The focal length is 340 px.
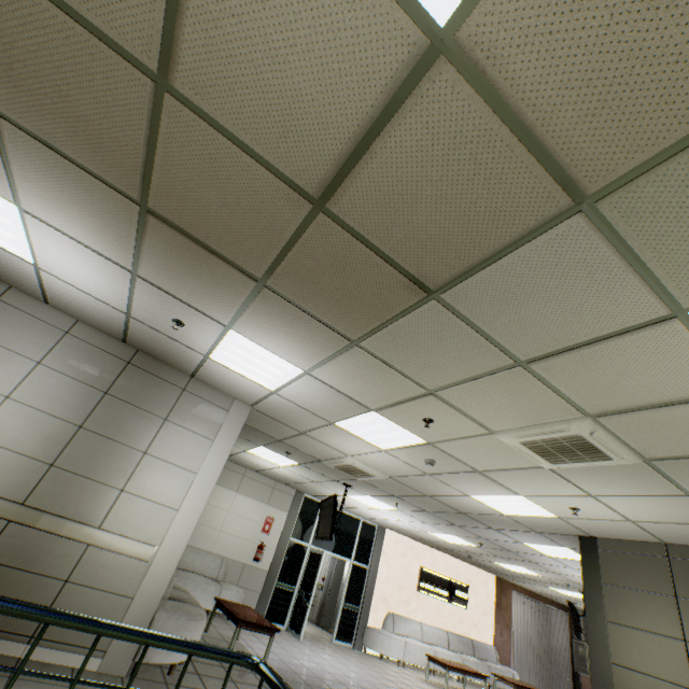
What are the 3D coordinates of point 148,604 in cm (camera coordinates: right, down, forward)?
(-231, 306, 406)

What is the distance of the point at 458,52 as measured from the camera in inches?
54.4

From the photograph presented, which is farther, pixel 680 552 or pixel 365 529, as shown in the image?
pixel 365 529

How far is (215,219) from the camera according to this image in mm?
2461

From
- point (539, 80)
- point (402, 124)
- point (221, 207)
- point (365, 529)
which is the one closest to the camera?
point (539, 80)

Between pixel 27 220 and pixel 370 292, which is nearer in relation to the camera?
pixel 370 292

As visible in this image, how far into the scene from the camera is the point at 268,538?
31.8ft

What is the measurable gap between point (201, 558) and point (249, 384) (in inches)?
251

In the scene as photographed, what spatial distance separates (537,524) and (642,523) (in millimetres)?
1809

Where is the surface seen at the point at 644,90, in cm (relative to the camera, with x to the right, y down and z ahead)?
(114, -96, 131)

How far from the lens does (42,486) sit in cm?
394

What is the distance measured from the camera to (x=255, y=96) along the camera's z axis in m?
1.72

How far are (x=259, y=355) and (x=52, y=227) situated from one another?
2.22m

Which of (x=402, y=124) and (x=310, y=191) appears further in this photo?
(x=310, y=191)

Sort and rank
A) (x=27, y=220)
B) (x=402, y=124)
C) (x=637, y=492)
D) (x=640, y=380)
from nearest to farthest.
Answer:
(x=402, y=124) → (x=640, y=380) → (x=27, y=220) → (x=637, y=492)

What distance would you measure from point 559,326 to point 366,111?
184cm

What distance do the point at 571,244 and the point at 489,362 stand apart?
1.24 m

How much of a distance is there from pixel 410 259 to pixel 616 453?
9.90ft

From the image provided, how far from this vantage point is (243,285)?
3004 millimetres

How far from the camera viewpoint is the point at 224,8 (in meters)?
1.47

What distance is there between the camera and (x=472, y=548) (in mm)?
10289

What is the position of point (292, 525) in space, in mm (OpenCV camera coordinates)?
(-1537, 5340, 10141)

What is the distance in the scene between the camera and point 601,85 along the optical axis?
1333 millimetres
